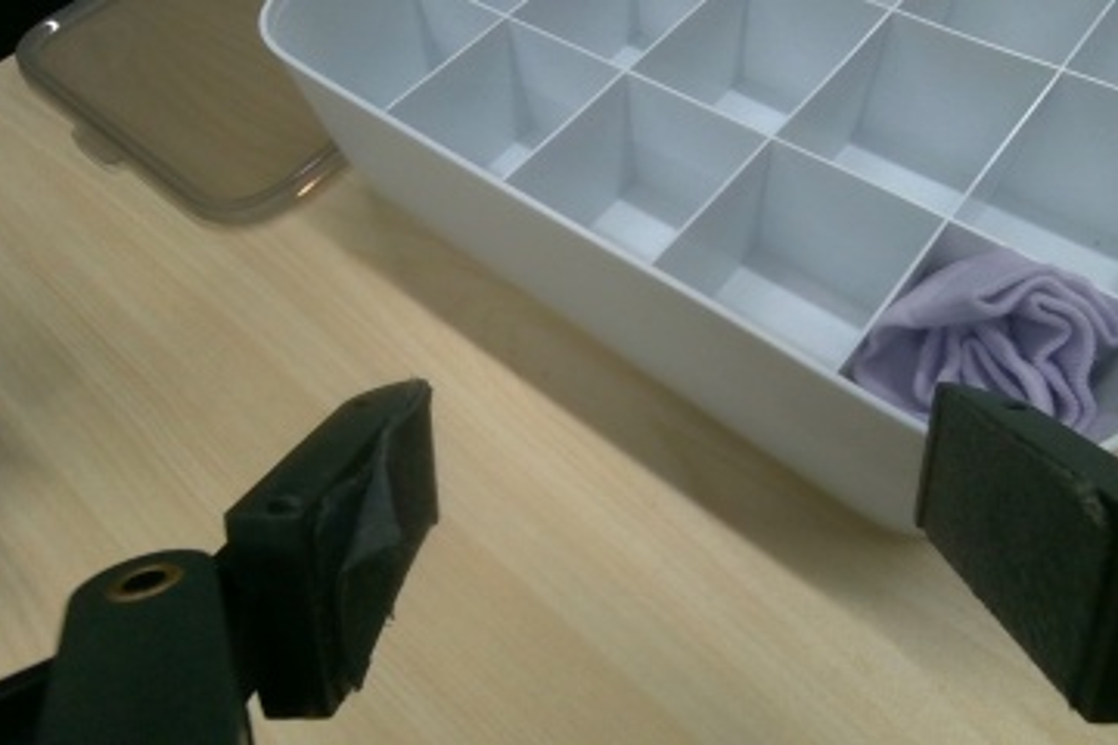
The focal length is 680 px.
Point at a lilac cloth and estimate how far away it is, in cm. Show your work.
Location: (1004, 327)
Opposite edges: (892, 305), (1089, 380)
Span in the image = √((1089 - 892)² + (380 - 305)²) = 211 px
Actual span ≈ 5.1 cm
Distance from the camera = focal length × actual span / span in the image = 680 × 5.1 / 211 = 16.4 cm
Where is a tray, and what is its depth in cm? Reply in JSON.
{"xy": [712, 166], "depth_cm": 24.7}
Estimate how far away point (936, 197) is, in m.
0.265
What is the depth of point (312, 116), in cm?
33.3
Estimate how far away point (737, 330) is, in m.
0.161
